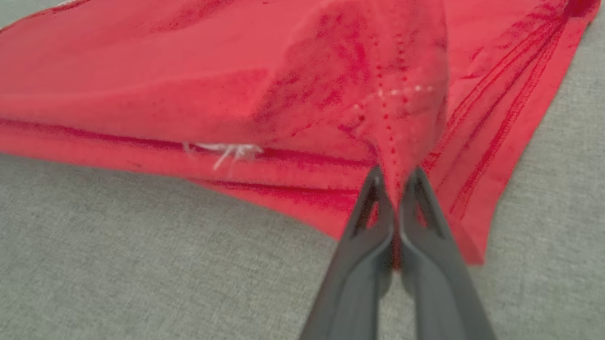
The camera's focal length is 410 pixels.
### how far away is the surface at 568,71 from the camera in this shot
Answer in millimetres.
205 millimetres

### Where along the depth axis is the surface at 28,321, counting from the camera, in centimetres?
20.8 centimetres

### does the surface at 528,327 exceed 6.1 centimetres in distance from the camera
Yes

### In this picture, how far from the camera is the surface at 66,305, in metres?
0.207 metres

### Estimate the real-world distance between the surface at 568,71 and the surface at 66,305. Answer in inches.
11.1 inches

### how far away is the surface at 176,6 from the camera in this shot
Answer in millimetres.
338 millimetres

